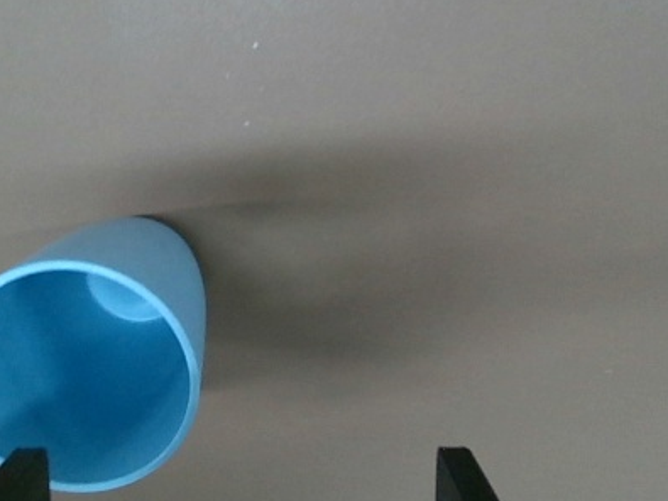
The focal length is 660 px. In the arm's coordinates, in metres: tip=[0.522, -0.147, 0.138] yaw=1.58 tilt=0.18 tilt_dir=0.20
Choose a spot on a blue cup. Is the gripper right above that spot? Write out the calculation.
Blue cup: pixel (78, 374)
Spot straight below the gripper: (252, 265)
Offset right in the image ~ -0.073 m
Offset up in the image ~ -0.033 m
Image right, in the arm's axes = (cos(yaw), sin(yaw)) = (cos(1.58), sin(1.58)) = (-0.009, 1.000)
Image up, in the arm's axes = (-sin(yaw), cos(yaw)) = (-1.000, -0.009)
Move = offset right * image right + offset up * image up = -0.073 * (-0.009, 1.000) + (-0.033) * (-1.000, -0.009) = (0.034, -0.073) m
Target = tip + move = (0.522, -0.147) + (0.034, -0.073) = (0.556, -0.220) m
Length of the move = sqrt(0.034**2 + (-0.073)**2) = 0.081 m
Lined up (within 0.02 m)? 0.081 >= 0.02, so no
